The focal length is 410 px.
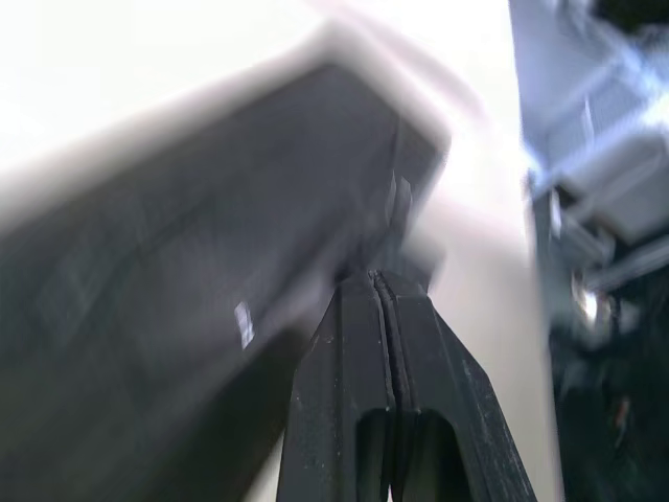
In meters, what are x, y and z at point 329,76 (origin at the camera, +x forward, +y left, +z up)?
(0.208, 0.002, 0.089)

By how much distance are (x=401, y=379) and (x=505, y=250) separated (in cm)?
19.9

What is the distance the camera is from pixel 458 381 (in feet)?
0.202

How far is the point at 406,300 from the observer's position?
2.93 inches

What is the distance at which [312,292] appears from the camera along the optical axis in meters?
0.121

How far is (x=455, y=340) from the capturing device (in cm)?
6.8

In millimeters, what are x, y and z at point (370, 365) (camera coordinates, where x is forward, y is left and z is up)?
(62, -5, -17)

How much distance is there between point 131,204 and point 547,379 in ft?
0.667

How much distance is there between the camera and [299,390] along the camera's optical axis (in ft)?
0.199

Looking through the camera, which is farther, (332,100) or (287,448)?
(332,100)

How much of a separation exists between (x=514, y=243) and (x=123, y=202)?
0.707 feet

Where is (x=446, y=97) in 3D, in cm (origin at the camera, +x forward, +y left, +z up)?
(29.7, -8.1, 11.2)

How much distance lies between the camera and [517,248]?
24.9 centimetres

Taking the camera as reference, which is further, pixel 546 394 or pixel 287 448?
pixel 546 394

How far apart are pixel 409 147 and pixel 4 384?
0.191m

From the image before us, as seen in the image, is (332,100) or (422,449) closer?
(422,449)

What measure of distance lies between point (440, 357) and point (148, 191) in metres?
0.097

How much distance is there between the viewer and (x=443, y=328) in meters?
0.070

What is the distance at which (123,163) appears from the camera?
0.123 m

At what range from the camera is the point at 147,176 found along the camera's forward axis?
0.123m
